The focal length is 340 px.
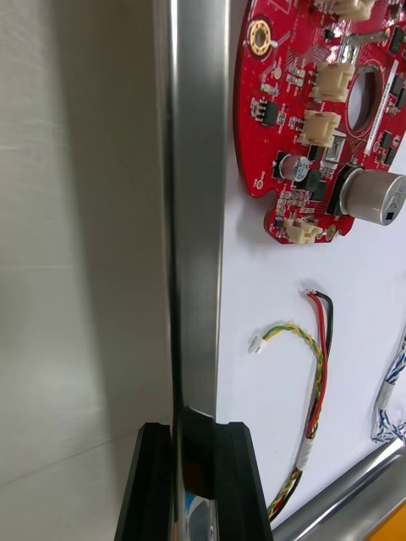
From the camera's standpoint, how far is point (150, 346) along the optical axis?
0.115 m

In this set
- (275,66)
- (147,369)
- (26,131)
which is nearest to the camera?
(26,131)

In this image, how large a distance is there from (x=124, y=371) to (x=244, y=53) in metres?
0.103

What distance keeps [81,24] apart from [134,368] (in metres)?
0.097

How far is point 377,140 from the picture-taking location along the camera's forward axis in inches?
5.17

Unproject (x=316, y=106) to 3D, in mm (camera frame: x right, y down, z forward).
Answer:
(40, -54, 109)

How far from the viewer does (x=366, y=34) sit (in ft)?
0.351

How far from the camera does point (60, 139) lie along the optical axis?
0.078 metres

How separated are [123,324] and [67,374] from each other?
0.076 feet

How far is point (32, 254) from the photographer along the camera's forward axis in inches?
3.32

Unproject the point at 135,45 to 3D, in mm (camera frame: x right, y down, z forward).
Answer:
(-14, -53, 78)

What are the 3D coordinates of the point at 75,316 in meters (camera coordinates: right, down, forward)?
(-0.035, 0.013, 0.097)

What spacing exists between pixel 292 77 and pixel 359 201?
5.0cm

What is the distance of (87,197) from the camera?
3.37 inches

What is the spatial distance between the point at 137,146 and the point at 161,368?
77mm

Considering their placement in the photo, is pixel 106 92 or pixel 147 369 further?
pixel 147 369

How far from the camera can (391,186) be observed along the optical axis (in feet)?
0.376

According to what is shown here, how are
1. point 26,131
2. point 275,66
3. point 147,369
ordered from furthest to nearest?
point 147,369
point 275,66
point 26,131

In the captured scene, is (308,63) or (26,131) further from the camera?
(308,63)

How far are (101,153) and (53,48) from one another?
0.91 inches

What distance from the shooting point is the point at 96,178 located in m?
0.085

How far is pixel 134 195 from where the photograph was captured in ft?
0.300

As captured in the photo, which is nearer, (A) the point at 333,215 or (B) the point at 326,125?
(B) the point at 326,125
